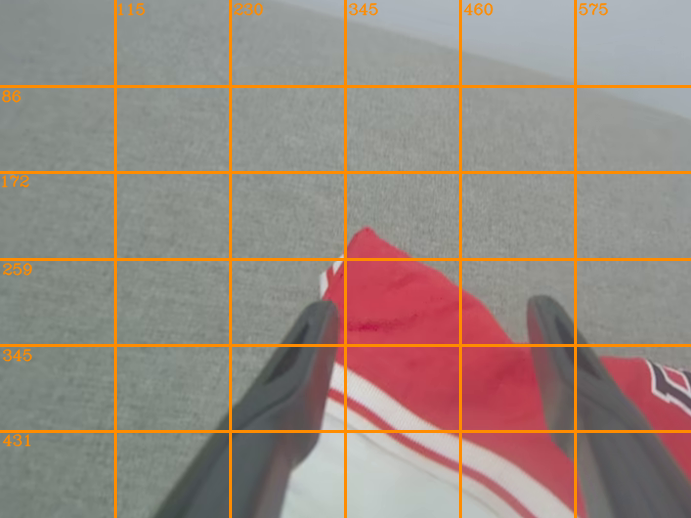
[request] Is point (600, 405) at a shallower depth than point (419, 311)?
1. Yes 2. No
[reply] 1
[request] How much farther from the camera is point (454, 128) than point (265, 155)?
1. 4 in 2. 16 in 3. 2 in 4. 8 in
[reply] 3
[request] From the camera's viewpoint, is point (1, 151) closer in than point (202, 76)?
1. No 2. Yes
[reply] 2
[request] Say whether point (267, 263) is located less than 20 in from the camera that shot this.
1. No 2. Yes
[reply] 2
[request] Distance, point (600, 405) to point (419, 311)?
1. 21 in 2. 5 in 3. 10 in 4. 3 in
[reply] 2
